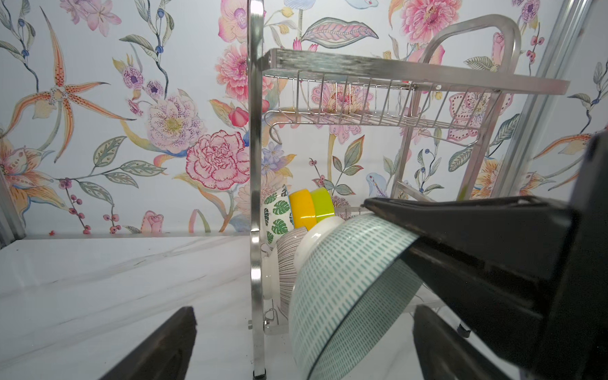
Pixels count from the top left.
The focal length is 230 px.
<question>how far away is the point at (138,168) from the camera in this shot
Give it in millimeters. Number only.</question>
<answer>514</answer>
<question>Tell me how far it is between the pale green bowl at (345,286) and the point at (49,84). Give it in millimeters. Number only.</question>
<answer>645</answer>
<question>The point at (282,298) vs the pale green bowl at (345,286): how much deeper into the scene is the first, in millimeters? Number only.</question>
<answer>170</answer>
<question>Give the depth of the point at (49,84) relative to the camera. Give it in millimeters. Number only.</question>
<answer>437</answer>
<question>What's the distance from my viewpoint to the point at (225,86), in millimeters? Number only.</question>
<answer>488</answer>
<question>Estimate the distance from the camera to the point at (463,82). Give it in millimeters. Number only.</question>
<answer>197</answer>
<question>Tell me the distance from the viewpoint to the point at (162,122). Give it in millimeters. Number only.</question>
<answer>492</answer>
